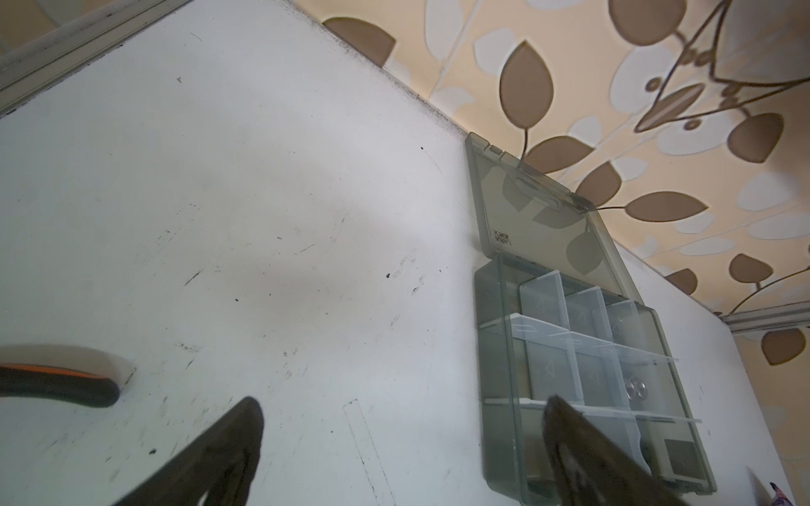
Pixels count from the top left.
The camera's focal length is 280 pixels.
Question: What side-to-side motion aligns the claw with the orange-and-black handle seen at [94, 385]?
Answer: Around 6.5 in left.

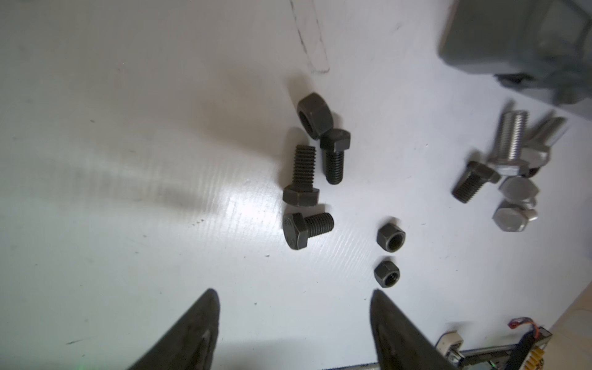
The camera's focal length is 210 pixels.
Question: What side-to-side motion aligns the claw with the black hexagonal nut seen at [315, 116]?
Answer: Around 0.4 in right.

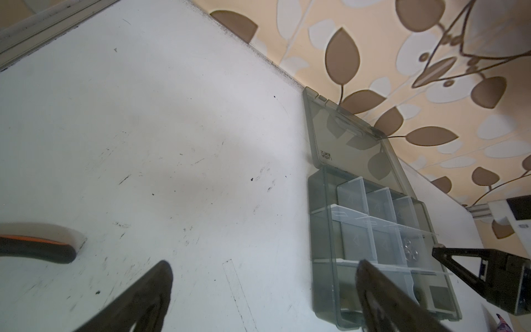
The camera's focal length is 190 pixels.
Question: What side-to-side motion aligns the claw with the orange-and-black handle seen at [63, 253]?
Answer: Around 6.5 in left.

